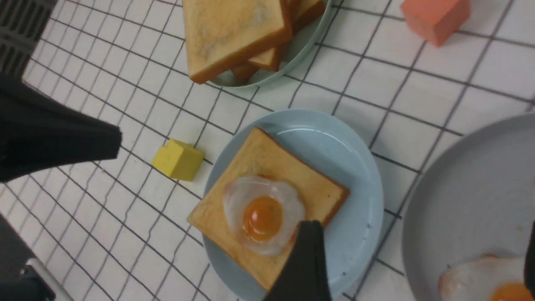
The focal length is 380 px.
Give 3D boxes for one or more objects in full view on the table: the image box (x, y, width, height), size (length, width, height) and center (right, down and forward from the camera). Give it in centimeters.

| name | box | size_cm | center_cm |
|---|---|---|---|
| yellow block | [152, 139, 52, 42] | [4.0, 3.4, 3.5] | [-9.6, 1.0, 42.6] |

